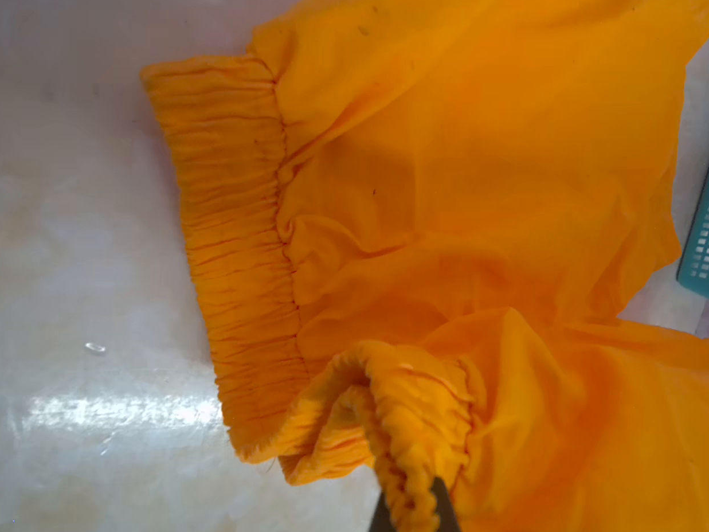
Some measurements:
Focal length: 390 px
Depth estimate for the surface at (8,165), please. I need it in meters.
0.145 m.
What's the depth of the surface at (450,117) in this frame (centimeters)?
22.5 cm from the camera.
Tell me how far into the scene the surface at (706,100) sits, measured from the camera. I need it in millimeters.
It's 422 mm away.
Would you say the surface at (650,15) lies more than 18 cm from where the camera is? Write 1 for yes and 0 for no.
1
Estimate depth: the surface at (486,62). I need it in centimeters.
It's about 22.8 cm away.
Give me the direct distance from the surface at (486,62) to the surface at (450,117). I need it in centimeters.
About 4.1 cm.
